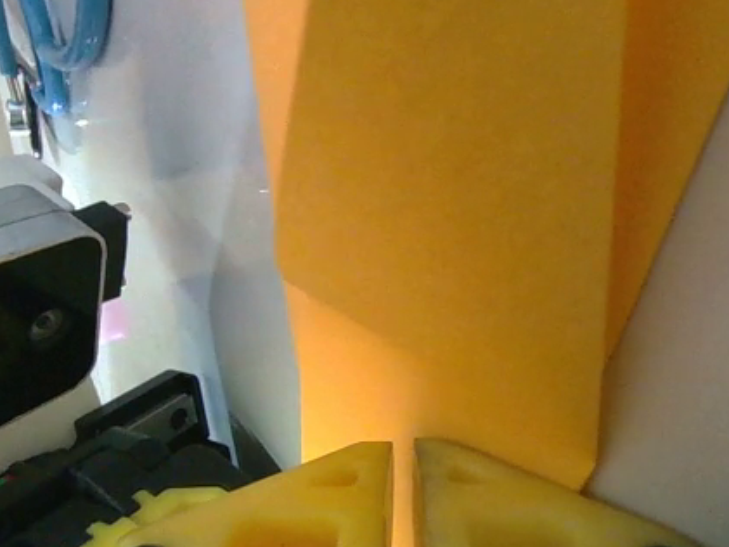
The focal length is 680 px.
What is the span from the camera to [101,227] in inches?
5.70

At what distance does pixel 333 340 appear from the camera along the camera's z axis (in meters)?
0.105

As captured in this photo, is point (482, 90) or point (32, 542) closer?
point (482, 90)

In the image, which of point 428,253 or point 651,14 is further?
point 428,253

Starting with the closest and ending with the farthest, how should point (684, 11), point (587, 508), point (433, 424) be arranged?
point (684, 11) < point (587, 508) < point (433, 424)

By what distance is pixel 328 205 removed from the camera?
9.4 centimetres

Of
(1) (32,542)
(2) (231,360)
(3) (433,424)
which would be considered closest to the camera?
(3) (433,424)

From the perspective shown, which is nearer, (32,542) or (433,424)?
(433,424)

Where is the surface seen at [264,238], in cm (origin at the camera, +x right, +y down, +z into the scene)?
(-2.0, -0.7, 14.0)

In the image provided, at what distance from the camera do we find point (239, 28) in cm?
12.2

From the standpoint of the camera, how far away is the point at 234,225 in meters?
0.153

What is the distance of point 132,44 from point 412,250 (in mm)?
138

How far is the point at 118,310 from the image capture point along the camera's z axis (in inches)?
12.94

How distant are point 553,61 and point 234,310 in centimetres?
12.3

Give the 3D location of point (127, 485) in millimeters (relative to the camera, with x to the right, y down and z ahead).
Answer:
(-52, 47, 156)

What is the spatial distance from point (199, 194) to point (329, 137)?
8.9 cm

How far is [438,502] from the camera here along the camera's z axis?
73mm

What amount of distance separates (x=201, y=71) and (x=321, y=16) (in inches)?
2.79

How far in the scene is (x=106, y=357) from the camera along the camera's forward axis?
1.349 ft

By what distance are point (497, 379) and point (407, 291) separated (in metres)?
0.016

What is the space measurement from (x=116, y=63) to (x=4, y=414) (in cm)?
11.3

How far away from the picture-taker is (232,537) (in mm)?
72

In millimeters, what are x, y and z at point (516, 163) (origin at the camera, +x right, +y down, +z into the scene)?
(15, -11, 67)
